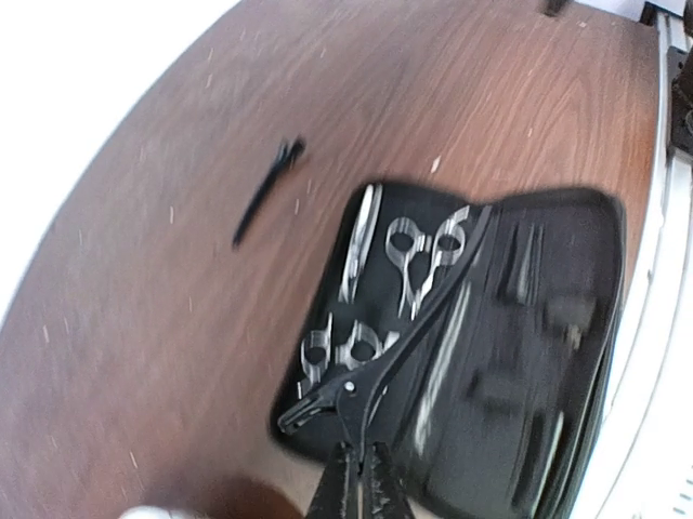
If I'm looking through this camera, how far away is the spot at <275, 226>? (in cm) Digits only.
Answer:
31.3
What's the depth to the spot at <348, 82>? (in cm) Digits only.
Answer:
36.3
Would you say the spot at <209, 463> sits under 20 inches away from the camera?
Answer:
Yep
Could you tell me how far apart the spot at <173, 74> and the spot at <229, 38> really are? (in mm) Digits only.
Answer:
108
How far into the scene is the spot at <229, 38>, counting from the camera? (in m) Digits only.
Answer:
0.486
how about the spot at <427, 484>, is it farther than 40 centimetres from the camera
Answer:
Nope
